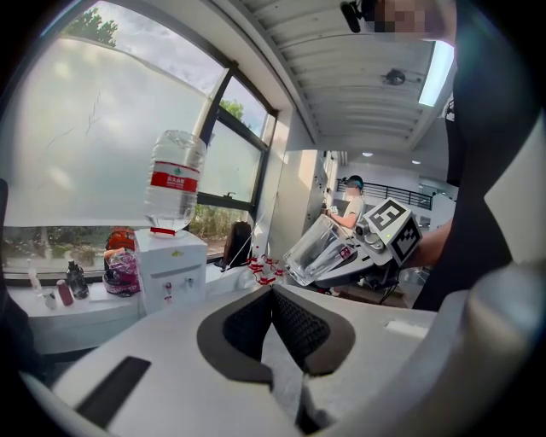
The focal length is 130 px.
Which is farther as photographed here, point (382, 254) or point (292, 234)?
point (292, 234)

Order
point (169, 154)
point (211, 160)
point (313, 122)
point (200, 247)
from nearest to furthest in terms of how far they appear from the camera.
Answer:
point (169, 154) → point (200, 247) → point (211, 160) → point (313, 122)

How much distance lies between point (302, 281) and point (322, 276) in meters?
0.034

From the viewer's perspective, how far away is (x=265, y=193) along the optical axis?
170.4 cm

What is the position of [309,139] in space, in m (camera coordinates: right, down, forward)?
(0.762, -1.632, 2.344)

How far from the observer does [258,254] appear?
156.9 centimetres

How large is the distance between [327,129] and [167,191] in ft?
10.101

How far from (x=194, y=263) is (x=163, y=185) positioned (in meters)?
0.366

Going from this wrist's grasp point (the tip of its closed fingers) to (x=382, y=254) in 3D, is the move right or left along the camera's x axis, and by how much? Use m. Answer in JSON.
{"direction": "right", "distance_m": 0.163}

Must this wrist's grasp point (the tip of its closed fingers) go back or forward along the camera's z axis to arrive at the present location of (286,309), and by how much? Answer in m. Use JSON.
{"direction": "back", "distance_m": 0.029}

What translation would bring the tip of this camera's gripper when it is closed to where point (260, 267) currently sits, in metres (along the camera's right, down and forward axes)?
(-0.118, 0.415, 1.078)

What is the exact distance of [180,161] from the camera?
432 millimetres

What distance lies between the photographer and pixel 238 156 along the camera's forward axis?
4.464 ft

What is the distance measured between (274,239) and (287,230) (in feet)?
0.689

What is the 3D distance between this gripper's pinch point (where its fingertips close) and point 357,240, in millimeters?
185

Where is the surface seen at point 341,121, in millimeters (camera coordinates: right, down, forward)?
(1335, -1871, 1945)

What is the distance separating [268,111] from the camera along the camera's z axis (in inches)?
65.04

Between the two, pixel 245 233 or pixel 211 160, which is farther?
pixel 245 233

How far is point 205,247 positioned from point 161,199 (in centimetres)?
29.1

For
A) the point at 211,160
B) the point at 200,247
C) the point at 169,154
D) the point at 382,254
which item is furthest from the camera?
the point at 211,160

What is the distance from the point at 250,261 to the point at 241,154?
4.059ft

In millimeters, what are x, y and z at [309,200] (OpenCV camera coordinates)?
(418, -211, 1407)

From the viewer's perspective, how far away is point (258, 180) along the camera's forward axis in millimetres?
1704

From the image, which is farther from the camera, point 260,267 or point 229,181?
point 229,181

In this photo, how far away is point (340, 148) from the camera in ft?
7.975

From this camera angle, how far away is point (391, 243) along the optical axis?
0.462 feet

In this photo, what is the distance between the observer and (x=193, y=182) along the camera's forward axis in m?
0.505
